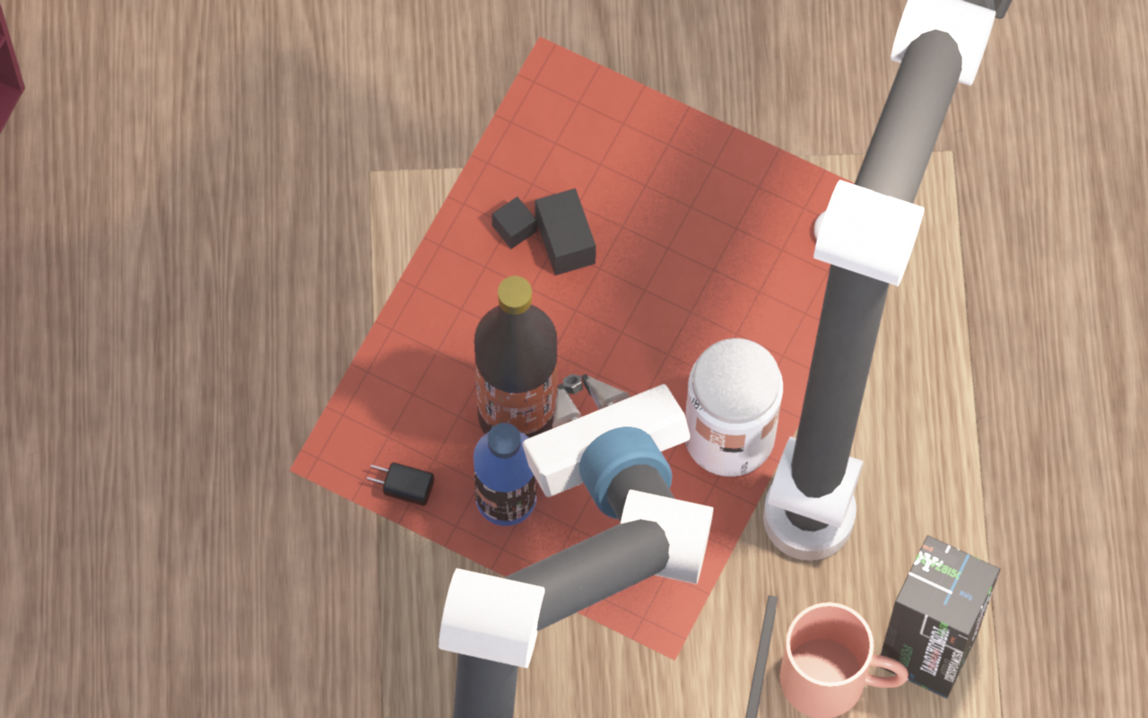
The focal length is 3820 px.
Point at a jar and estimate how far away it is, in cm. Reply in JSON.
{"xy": [733, 407], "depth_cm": 348.9}
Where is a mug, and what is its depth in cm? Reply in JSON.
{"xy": [831, 661], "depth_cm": 355.3}
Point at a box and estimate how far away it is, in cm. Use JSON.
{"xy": [565, 232], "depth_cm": 366.5}
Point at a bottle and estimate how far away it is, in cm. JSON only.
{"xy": [503, 477], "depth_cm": 349.3}
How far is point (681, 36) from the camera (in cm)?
475.4
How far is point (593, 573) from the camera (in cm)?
308.5
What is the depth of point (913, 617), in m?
3.387
